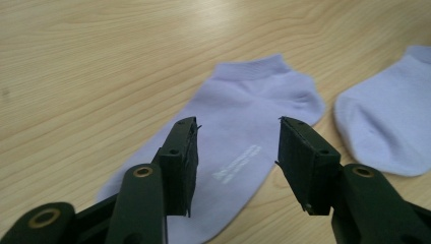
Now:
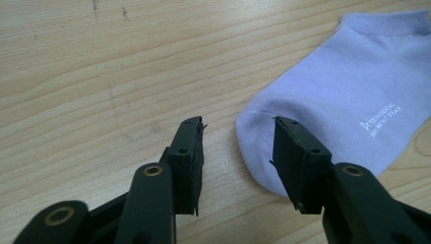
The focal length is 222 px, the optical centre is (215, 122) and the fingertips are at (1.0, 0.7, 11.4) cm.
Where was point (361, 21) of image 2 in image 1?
[228, 70]
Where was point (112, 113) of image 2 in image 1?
out of view
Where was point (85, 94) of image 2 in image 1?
out of view
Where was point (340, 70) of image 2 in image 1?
[209, 119]
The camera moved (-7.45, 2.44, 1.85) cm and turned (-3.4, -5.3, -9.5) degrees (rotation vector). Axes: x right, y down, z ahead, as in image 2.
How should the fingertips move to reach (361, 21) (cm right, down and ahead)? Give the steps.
Match in image 1: (228, 70)
Lens distortion: small
Corrected for the turn = (228, 70) rotated by (3.4, 5.3, 9.5) degrees = (259, 60)
Parallax in x = 259 - 361 = -102 px
Pixels from centre = 259 - 215 = 44 px
Depth = (focal length * move right - pixels from centre * move ahead) / parallax = (222 * (-7.45) - 44 * 1.85) / (-102) = (-1653.9 - 81.4) / (-102) = -1735.3 / (-102) = 17.0 cm
Right of the camera = (x - centre x) * depth / focal length = (361 - 215) * 17.0 / 222 = 11.2 cm
Down from the camera = (y - centre y) * depth / focal length = (21 - 122) * 17.0 / 222 = -7.7 cm
Offset = (right, down, depth) - fingertips = (11.2, -7.7, 17.0) - (1.0, 0.7, 11.4) = (10.2, -8.4, 5.6) cm
Between the fingers? no
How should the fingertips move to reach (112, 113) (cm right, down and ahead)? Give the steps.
Match in image 1: out of view, so can't triangulate
Depth by eye ~ 13.4 cm
Right of the camera = (x - centre x) * depth / focal length = (112 - 215) * 13.4 / 222 = -6.2 cm
Down from the camera = (y - centre y) * depth / focal length = (113 - 122) * 13.4 / 222 = -0.5 cm
Offset = (right, down, depth) - fingertips = (-6.2, -0.5, 13.4) - (1.0, 0.7, 11.4) = (-7.2, -1.2, 2.0) cm
Between the fingers? no
